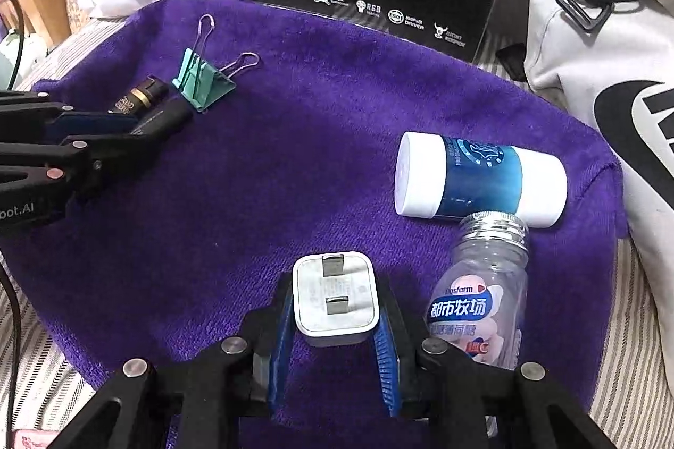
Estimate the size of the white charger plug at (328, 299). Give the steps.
Actual size ~ 2.7 cm
Edge pixels: (293, 302), (377, 295)
Apparent size = sqrt((377 - 293)**2 + (302 - 295)**2) = 84 px
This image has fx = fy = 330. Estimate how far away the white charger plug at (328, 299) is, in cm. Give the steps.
Distance = focal length * actual size / apparent size = 330 * 2.7 / 84 = 10.6 cm
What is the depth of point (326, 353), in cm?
11.6
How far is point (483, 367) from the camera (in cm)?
7.1
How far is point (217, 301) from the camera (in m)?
0.125
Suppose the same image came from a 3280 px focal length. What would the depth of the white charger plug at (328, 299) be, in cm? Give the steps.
Distance = focal length * actual size / apparent size = 3280 * 2.7 / 84 = 105.4 cm
